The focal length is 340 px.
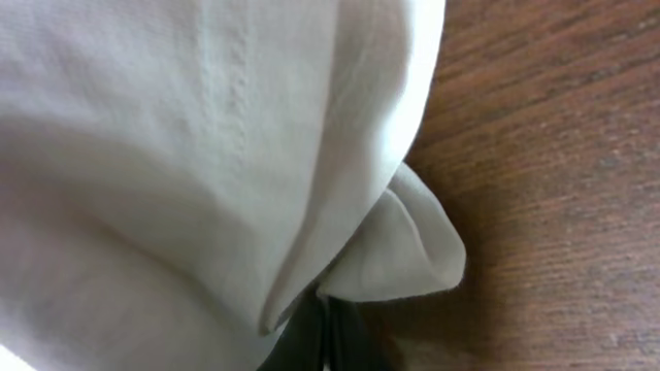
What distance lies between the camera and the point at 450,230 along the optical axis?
0.081 metres

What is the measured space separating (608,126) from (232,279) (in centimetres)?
10.7

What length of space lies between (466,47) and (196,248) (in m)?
0.101

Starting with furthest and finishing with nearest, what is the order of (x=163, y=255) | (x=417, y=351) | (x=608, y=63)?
(x=163, y=255)
(x=417, y=351)
(x=608, y=63)

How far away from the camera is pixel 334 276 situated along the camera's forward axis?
0.095 m

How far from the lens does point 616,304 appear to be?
6.9cm

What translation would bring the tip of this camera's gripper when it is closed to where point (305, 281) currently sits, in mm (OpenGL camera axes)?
(-6, 7, -2)

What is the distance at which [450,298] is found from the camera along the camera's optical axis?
84 mm

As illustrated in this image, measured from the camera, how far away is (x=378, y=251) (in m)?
0.089

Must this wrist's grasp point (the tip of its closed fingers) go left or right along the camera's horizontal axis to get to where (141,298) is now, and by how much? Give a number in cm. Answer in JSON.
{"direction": "left", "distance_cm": 6.5}

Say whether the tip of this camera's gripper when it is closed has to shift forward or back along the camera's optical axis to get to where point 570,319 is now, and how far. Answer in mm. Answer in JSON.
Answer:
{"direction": "back", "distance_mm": 22}

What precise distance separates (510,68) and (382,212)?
45mm

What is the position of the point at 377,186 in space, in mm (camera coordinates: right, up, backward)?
(13, 0, -88)

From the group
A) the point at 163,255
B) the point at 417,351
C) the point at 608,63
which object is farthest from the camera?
the point at 163,255

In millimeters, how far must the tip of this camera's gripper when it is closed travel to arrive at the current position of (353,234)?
22

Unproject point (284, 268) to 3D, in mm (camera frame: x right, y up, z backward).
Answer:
(-13, -25, -100)

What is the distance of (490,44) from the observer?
0.246ft

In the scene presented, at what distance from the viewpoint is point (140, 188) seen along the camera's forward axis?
11.7 cm

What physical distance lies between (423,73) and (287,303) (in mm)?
74

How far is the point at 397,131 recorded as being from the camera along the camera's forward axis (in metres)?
0.085

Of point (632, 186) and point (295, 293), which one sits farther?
point (295, 293)

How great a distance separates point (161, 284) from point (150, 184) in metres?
0.036

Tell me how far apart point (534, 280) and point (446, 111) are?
1.72 inches

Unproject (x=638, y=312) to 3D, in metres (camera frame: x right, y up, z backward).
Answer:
(0.063, -0.026, -0.067)

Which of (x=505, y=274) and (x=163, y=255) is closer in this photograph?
(x=505, y=274)

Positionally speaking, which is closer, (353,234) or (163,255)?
(353,234)

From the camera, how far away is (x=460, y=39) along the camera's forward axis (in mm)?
78
